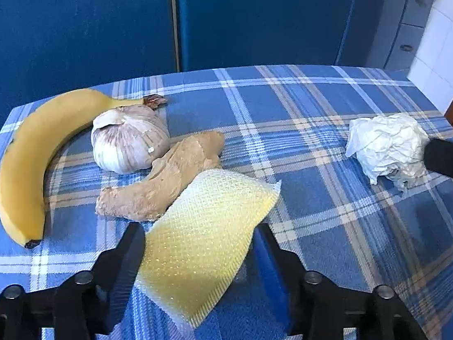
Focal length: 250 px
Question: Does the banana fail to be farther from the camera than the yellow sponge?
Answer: no

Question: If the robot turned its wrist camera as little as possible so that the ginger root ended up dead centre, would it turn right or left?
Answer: left

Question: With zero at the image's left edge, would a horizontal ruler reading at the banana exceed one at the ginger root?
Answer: no

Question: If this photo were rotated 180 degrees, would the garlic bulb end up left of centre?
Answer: no

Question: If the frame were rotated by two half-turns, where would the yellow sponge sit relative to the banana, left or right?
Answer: right

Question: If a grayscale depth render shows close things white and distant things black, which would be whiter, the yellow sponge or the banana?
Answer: the yellow sponge

